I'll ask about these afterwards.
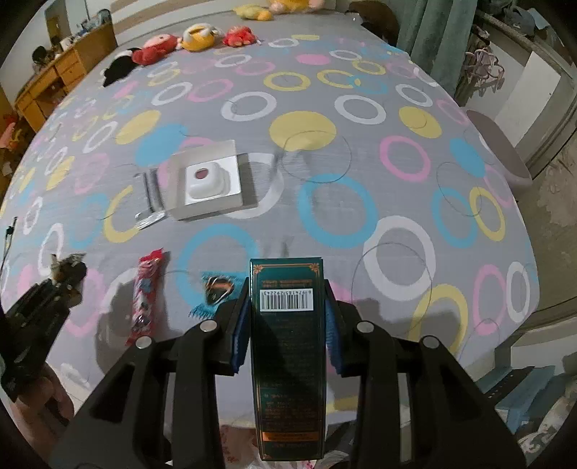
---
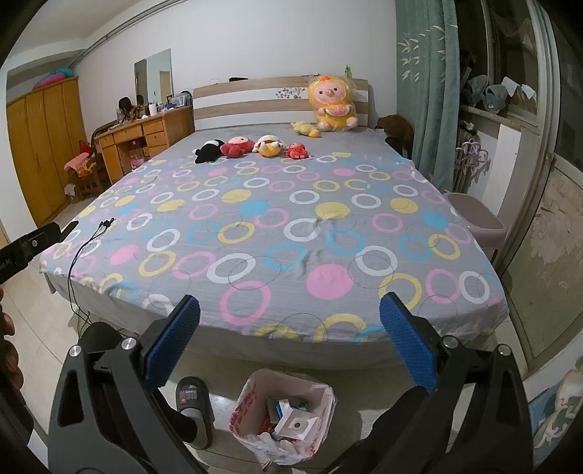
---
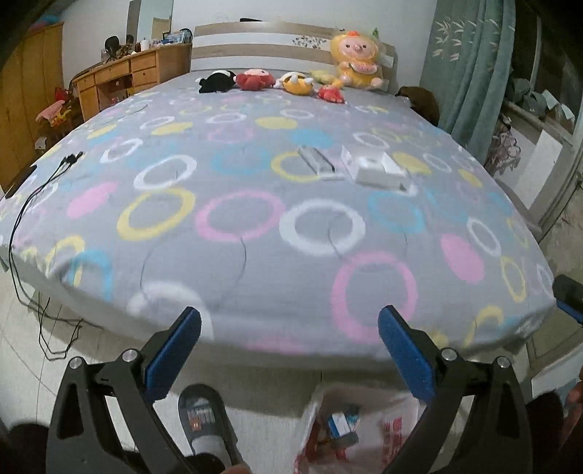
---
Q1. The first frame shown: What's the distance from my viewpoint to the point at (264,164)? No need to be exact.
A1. 31 cm.

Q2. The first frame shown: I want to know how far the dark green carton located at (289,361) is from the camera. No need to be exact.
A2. 9 cm.

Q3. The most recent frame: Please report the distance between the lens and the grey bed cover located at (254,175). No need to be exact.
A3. 33 cm.

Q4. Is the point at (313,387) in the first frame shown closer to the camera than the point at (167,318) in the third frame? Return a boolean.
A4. True

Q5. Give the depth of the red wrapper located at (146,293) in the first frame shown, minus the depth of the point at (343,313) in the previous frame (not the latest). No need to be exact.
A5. -20 cm.

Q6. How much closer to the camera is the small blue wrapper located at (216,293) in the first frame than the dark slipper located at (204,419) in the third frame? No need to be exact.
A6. 17 cm.

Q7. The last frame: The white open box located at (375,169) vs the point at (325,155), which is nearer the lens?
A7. The white open box located at (375,169).

